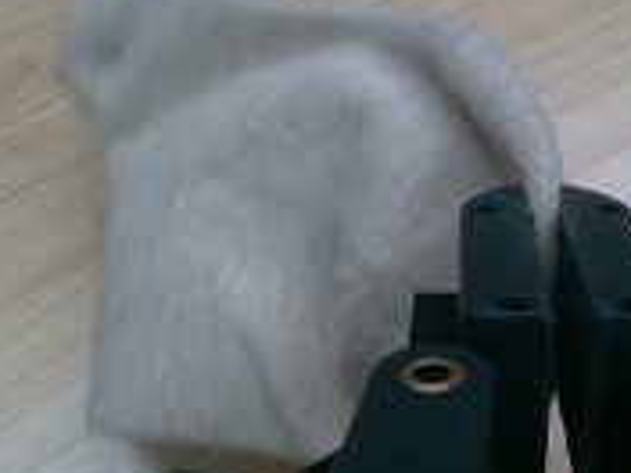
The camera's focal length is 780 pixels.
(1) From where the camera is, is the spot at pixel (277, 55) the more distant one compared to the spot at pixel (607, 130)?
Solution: No
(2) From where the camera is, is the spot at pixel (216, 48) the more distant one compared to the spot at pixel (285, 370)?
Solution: Yes
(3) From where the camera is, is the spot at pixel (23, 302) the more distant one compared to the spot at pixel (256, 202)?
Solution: Yes
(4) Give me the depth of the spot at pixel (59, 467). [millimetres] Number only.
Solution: 161
